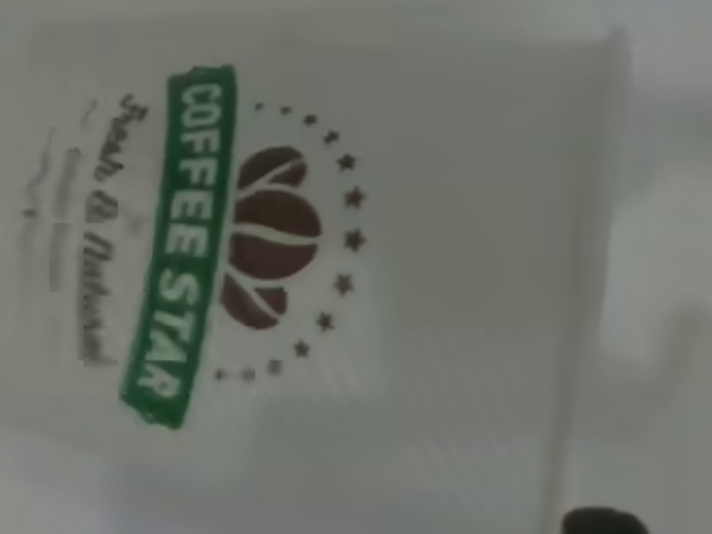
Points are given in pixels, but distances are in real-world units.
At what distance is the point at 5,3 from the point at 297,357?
0.396ft

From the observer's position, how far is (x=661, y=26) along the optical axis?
0.265 meters

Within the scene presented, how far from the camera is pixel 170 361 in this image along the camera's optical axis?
19.6 cm

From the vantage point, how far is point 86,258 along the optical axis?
201 mm

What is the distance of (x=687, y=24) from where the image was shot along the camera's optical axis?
0.265 m

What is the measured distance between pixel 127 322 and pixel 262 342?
22mm

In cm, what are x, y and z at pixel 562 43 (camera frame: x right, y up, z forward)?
(4.2, 4.5, 26.6)

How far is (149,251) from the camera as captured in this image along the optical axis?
0.197 meters

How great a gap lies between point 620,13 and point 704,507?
0.337 ft

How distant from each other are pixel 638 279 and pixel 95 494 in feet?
0.394

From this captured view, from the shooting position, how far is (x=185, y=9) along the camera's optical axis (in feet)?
0.882

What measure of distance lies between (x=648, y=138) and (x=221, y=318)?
0.372ft

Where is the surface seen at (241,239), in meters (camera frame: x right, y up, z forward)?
(-0.017, 0.004, 0.193)

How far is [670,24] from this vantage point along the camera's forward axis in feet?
0.871

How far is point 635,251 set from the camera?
0.267 metres

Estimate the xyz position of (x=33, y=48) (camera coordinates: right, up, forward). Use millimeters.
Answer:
(-65, 44, 270)

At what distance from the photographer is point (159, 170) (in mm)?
200
